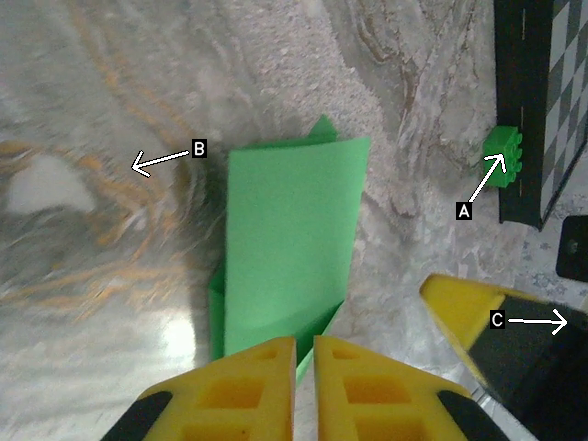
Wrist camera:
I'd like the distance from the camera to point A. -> Roughly 0.325 m
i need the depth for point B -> Roughly 0.120 m
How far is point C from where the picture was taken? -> Roughly 0.178 m
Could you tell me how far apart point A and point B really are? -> Roughly 0.318 m
